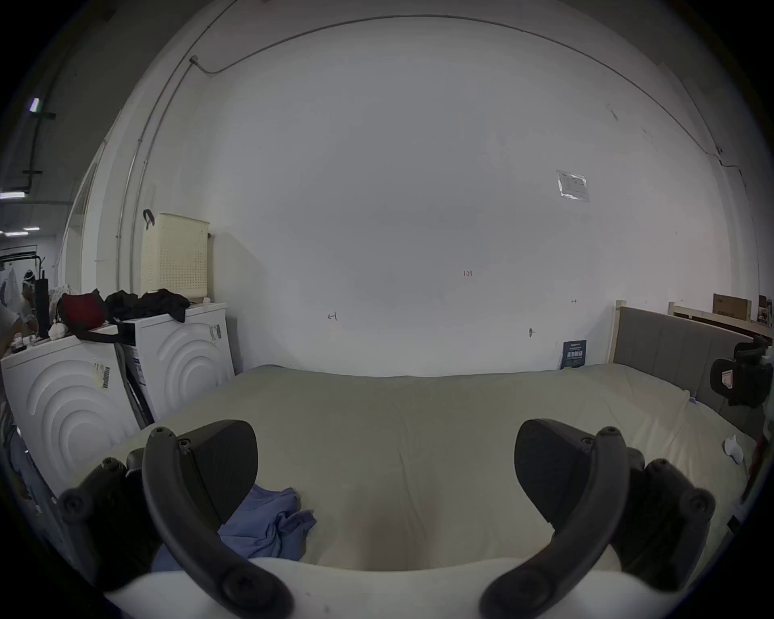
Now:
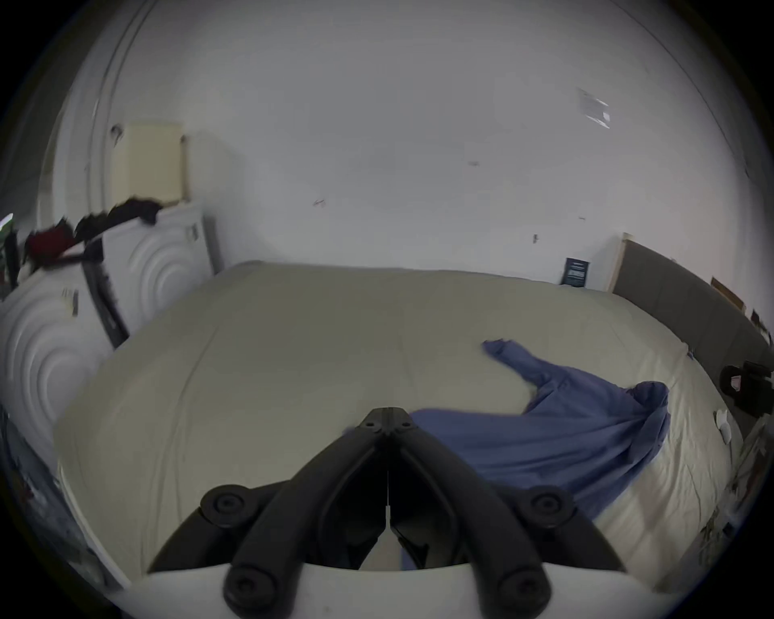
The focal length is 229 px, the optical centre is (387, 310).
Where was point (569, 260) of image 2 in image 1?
[566, 344]
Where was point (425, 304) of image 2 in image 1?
[427, 414]
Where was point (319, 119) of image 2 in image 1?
[329, 238]
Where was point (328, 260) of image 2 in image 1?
[341, 369]
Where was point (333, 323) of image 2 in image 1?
[346, 436]
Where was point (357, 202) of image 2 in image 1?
[366, 318]
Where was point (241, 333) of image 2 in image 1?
[265, 439]
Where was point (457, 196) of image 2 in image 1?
[455, 306]
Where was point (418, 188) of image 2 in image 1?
[419, 303]
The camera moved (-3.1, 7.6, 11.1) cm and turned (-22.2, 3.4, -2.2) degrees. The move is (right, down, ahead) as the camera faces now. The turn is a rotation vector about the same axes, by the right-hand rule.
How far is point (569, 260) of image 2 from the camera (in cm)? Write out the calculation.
In image 1: (566, 344)
Lens distortion: too large to triangulate
Depth ≈ 87.9 cm
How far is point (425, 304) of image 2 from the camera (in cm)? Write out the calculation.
In image 1: (427, 414)
Lens distortion: too large to triangulate
Depth ≈ 66.3 cm
